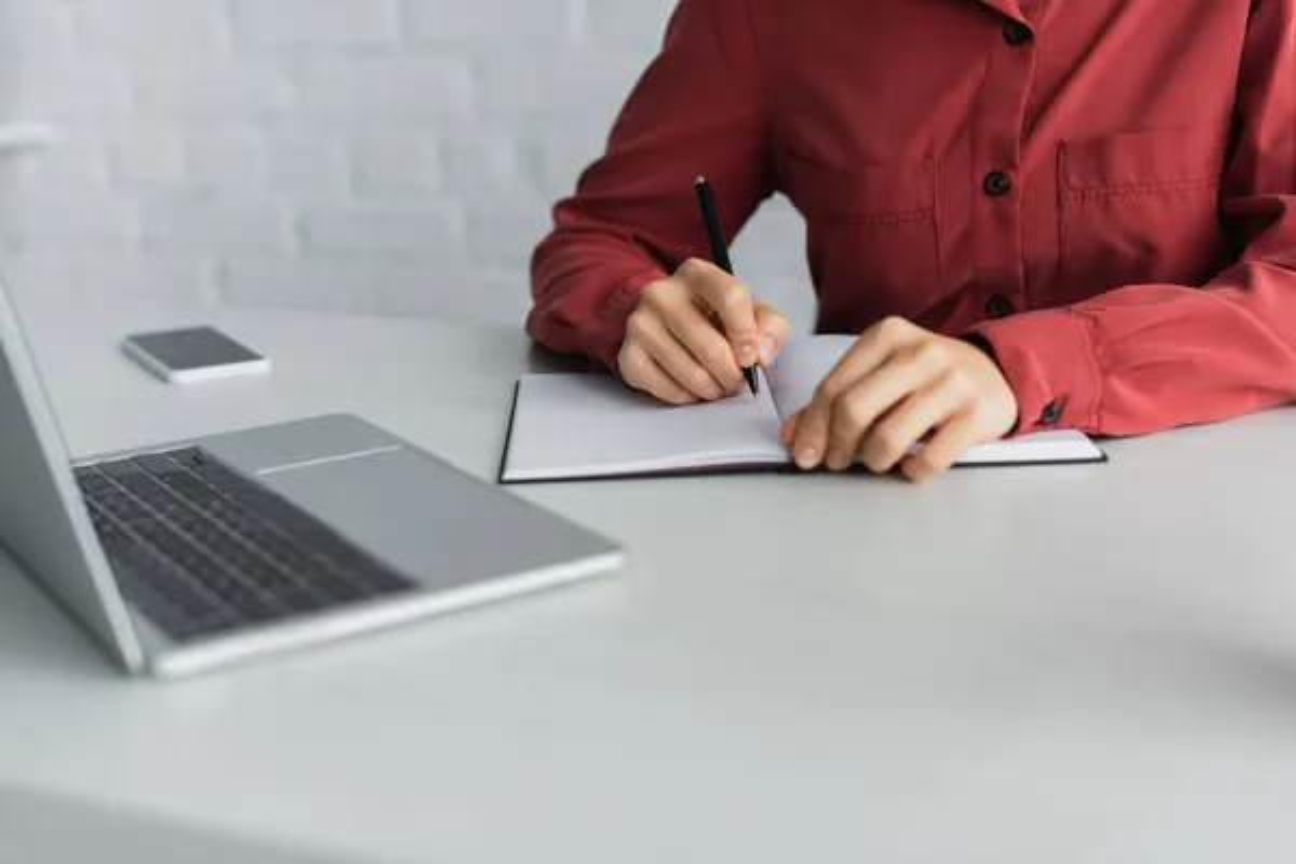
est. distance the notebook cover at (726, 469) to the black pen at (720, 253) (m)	0.180
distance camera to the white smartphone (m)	1.305
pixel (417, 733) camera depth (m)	0.832
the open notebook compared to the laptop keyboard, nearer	laptop keyboard
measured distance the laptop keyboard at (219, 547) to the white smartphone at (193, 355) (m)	0.375
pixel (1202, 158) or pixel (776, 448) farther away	pixel (1202, 158)
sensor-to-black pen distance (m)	1.213
